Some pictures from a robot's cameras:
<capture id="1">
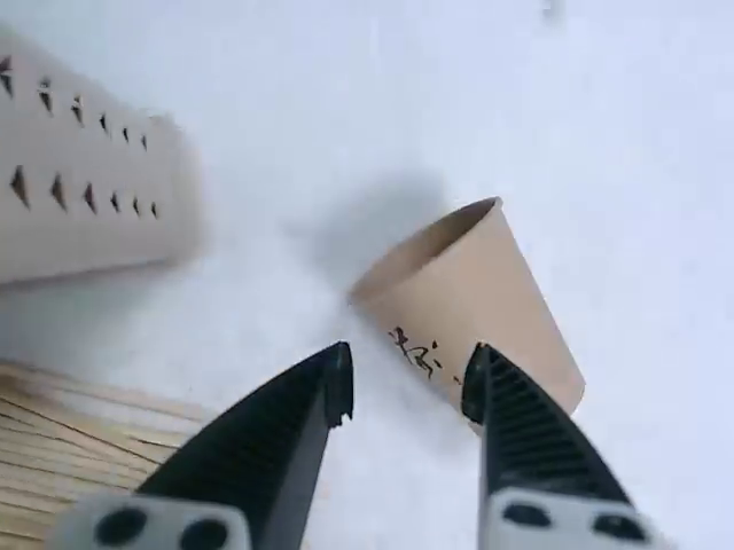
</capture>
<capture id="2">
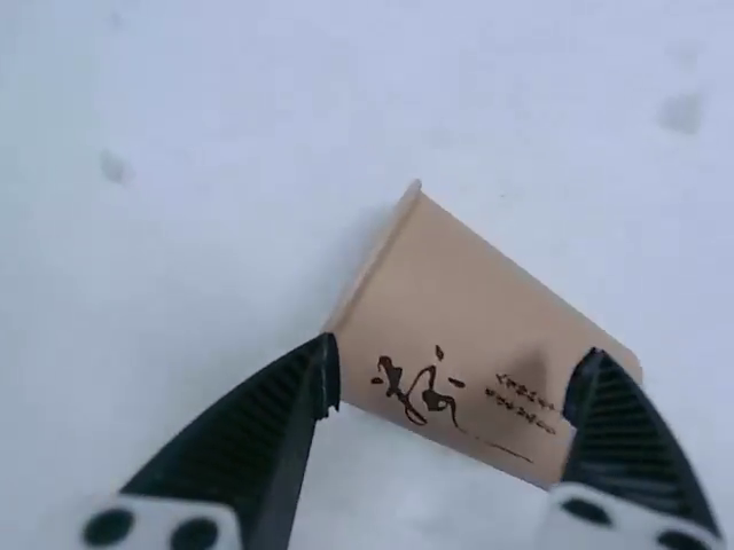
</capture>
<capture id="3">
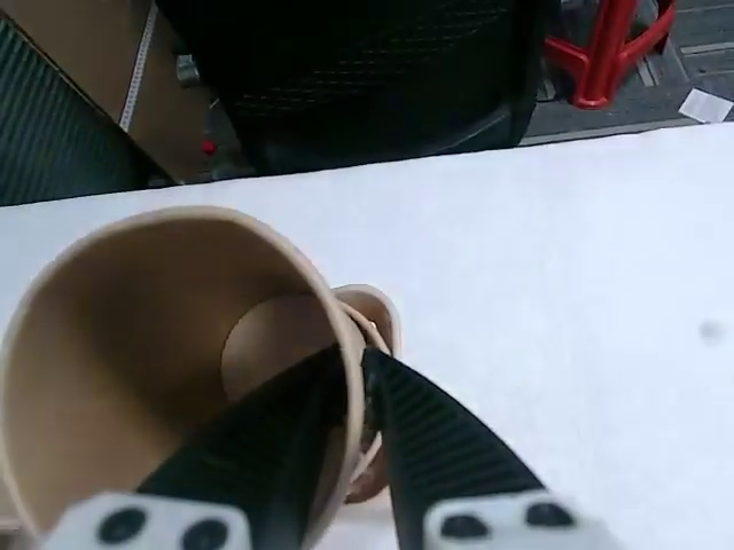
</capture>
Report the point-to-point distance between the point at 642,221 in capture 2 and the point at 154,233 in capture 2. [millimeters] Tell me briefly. Approximately 205mm.
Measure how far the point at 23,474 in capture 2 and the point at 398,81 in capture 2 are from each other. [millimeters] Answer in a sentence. They're about 284mm apart.
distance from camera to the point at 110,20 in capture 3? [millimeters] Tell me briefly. About 1123mm.
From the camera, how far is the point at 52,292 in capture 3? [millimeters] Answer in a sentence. It's about 125mm away.
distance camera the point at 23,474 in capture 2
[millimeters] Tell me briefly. Looks like 281mm.
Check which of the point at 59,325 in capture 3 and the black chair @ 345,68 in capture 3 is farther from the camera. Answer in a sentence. That would be the black chair @ 345,68 in capture 3.
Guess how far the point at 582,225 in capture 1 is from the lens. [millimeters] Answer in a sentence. That's 258mm.
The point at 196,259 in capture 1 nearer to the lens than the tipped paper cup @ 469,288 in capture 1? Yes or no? No.
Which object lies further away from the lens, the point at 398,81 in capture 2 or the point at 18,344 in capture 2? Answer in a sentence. The point at 18,344 in capture 2 is more distant.
